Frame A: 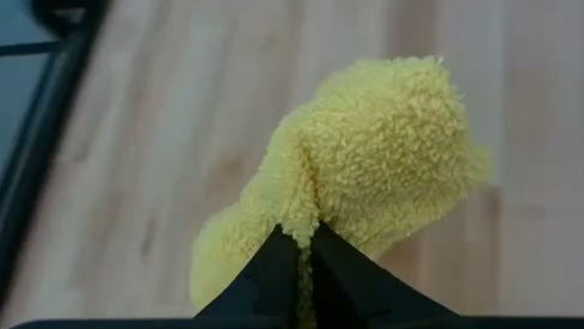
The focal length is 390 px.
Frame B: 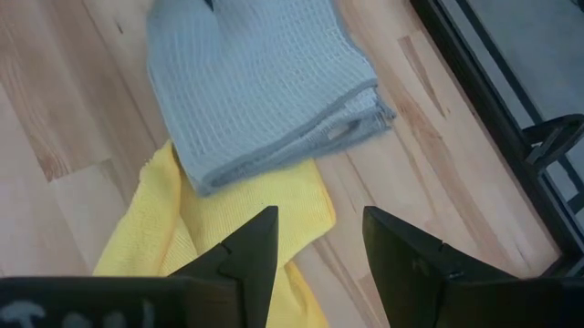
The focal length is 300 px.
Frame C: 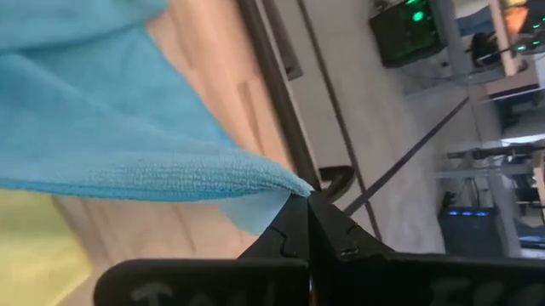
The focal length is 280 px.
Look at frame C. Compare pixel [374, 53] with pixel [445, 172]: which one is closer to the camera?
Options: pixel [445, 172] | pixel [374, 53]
pixel [374, 53]
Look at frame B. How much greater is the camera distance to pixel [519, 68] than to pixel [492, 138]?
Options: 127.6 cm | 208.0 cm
127.6 cm
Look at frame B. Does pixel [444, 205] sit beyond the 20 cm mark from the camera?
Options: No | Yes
Yes
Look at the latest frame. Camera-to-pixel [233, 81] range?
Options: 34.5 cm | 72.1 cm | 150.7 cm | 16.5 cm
34.5 cm
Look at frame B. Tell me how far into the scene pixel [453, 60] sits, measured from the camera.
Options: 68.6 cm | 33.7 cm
33.7 cm
